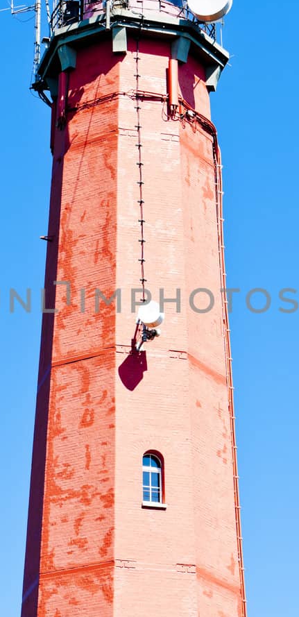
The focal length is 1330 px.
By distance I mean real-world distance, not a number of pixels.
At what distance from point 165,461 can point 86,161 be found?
317 inches

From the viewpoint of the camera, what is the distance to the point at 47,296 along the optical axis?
3207 cm

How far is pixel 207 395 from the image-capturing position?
3069 centimetres

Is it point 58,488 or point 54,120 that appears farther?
point 54,120

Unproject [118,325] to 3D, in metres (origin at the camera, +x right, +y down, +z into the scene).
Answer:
(-0.69, 0.39, 29.94)

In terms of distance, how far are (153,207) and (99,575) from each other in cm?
893

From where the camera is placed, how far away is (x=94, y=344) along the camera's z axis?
30137 mm

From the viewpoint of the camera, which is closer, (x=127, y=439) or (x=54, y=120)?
(x=127, y=439)

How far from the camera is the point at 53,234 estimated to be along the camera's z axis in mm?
32900

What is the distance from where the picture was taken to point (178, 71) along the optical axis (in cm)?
3374

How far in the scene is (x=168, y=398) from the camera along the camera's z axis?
1160 inches

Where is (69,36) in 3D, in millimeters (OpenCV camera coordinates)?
(-2037, -6884, 33610)

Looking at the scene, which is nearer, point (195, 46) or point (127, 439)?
point (127, 439)

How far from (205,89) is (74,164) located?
4595 millimetres

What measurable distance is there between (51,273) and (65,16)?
7.41 metres

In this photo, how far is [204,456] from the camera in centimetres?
2979

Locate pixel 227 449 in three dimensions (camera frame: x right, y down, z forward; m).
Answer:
(1.80, 3.26, 30.83)

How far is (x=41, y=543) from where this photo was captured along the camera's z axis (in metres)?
28.8

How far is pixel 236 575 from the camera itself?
1165 inches

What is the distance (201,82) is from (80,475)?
37.7ft

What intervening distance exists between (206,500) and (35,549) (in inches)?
154
